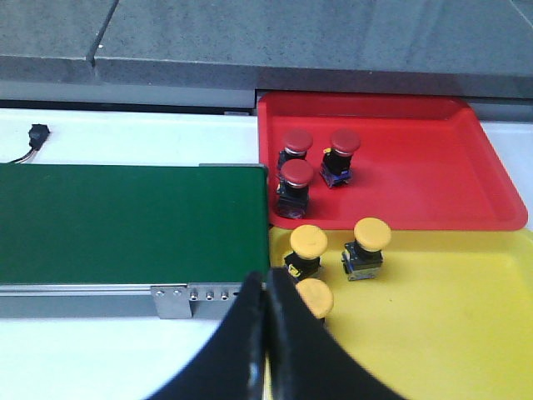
Claim one says the yellow button seen at column 308, row 237 is the smaller object; claim two says the red tray seen at column 428, row 170 is the smaller object. Which is right, claim one or claim two? Format: JSON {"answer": "claim one"}
Is the statement that the yellow button seen at column 308, row 237 outsizes the red tray seen at column 428, row 170 in real life untrue? Format: JSON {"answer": "yes"}
